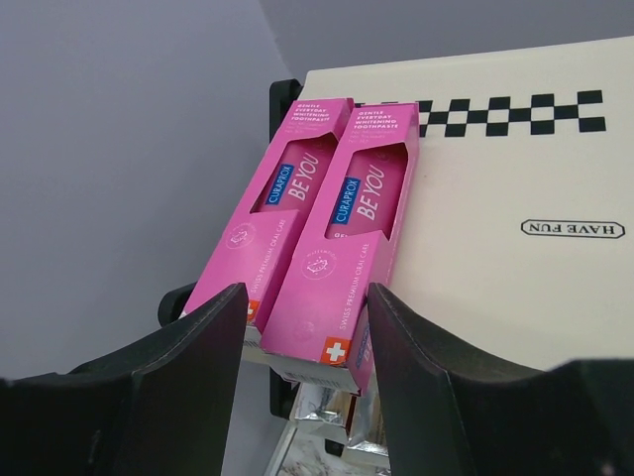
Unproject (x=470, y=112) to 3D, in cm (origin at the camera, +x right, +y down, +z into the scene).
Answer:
(9.8, -8.4, 25.0)

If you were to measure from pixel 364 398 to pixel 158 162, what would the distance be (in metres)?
0.266

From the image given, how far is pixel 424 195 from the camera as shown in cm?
22.0

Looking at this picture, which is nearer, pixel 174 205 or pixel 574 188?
pixel 574 188

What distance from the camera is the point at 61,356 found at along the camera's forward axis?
290 mm

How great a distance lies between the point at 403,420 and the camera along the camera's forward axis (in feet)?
0.278

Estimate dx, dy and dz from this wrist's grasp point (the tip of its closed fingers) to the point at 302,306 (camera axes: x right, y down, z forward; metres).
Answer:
(0.000, 0.007, 0.004)

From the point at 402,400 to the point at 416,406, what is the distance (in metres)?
0.013

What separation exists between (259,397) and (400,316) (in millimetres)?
487

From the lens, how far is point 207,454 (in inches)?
4.07

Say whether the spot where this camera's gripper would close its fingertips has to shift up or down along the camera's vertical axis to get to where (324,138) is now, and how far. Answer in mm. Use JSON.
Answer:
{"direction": "up", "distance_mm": 80}

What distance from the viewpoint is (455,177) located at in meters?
0.222

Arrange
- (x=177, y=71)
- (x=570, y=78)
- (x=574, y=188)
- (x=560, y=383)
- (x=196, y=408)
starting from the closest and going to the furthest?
(x=560, y=383)
(x=196, y=408)
(x=574, y=188)
(x=570, y=78)
(x=177, y=71)

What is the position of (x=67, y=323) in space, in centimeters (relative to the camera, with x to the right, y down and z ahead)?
(-19.0, 6.1, 29.0)

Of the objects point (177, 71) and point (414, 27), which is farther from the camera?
point (414, 27)

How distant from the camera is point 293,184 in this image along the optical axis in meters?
0.210

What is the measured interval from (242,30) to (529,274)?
1.227ft

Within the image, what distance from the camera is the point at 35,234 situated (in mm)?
261

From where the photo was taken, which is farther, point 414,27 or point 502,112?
point 414,27

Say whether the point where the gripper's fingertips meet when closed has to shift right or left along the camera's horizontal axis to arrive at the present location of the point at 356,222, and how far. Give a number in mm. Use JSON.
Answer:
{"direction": "right", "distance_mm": 23}

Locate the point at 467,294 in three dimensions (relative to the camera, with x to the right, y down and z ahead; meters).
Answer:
(0.067, 0.023, 0.176)

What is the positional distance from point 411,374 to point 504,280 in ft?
0.388

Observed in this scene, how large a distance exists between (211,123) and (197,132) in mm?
21

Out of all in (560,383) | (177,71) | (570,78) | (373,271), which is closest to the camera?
(560,383)

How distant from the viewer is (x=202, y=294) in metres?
0.171

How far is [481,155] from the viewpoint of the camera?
0.226m

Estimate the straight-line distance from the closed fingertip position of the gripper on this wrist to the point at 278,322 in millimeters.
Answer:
16
